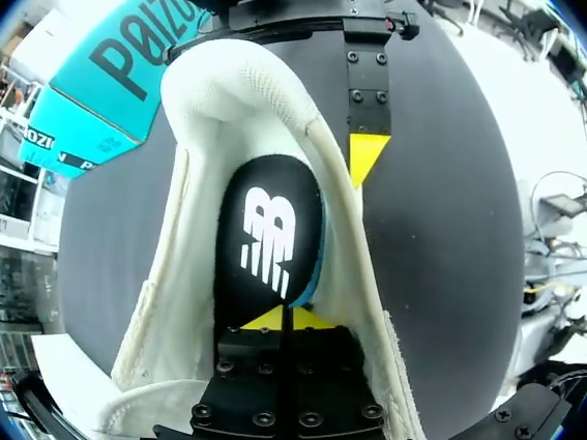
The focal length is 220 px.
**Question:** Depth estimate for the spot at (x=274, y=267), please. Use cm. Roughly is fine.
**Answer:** 13 cm

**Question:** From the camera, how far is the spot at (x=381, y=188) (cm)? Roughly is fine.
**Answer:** 14 cm

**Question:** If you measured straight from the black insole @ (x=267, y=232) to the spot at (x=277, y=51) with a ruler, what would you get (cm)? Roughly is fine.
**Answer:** 21 cm

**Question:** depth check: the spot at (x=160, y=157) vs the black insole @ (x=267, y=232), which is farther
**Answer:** the spot at (x=160, y=157)

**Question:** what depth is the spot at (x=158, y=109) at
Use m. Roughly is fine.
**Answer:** 0.22 m

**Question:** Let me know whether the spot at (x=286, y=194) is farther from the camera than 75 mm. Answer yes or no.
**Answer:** yes

